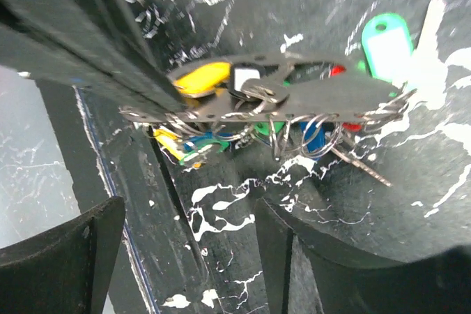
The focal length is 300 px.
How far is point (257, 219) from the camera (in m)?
0.143
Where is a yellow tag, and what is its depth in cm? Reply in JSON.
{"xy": [196, 85], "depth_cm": 17.0}
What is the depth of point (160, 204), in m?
0.271
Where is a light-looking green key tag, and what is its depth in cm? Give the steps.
Position in the image: (387, 42)
Edge pixels: (379, 15), (397, 79)
Apparent size = sqrt((397 - 379)^2 + (79 - 15)^2) = 66 px
Real size ≈ 3.8 cm
Distance = focal length * real size / apparent size = 300 * 3.8 / 66 = 17.3 cm
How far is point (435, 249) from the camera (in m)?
0.169
